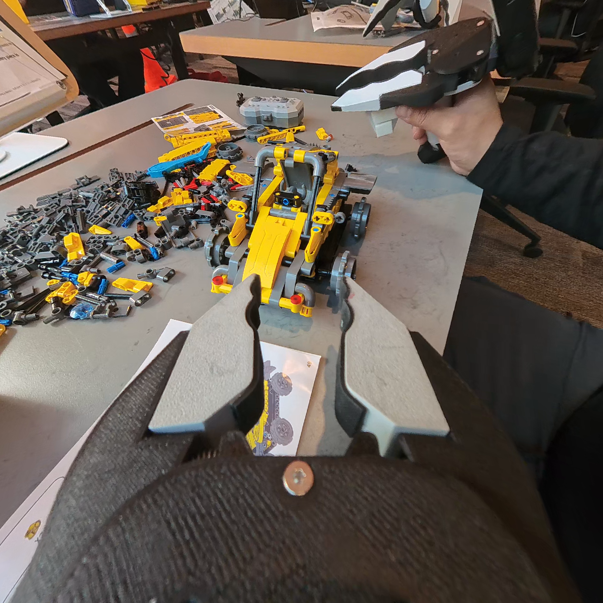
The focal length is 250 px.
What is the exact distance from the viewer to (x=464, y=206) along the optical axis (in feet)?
0.96

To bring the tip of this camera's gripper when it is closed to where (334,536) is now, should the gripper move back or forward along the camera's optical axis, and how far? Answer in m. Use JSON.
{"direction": "back", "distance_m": 0.110}

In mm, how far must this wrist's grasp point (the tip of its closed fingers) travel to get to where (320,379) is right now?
76

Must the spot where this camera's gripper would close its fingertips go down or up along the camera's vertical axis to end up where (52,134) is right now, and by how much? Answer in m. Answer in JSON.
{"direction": "up", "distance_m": 0.298}

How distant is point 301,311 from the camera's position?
7.54 inches

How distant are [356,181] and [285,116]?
0.978ft

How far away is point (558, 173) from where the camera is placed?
0.879 feet

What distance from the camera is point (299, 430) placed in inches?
6.20

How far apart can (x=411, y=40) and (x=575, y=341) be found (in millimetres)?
383

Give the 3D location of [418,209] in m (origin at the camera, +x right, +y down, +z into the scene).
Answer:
(0.136, -0.107, 0.293)

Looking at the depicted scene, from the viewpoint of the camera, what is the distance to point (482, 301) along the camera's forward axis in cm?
32.6

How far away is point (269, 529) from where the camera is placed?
0.04 metres

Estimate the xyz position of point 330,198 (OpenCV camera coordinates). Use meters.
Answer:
(0.025, -0.088, 0.215)

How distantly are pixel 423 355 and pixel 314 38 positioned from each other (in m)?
0.71

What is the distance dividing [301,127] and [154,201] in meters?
0.28

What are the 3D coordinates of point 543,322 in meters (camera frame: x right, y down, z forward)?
(0.287, 0.025, 0.300)

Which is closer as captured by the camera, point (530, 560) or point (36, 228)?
point (530, 560)

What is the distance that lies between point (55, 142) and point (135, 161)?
0.616 ft

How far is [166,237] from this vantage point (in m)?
0.27

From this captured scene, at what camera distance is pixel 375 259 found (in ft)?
0.81

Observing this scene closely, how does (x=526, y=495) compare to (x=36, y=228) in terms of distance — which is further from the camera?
(x=36, y=228)

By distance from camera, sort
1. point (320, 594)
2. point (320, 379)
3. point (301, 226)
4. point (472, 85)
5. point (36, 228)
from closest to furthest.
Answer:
point (320, 594)
point (320, 379)
point (301, 226)
point (472, 85)
point (36, 228)

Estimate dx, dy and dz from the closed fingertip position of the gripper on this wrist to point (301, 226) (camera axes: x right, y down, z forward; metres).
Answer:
(0.000, -0.044, 0.048)

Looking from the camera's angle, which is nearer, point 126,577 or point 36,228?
point 126,577

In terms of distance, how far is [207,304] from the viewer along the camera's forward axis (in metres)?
0.22

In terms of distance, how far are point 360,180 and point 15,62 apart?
535mm

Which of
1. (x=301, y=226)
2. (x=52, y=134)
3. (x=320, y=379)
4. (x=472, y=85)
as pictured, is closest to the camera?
(x=320, y=379)
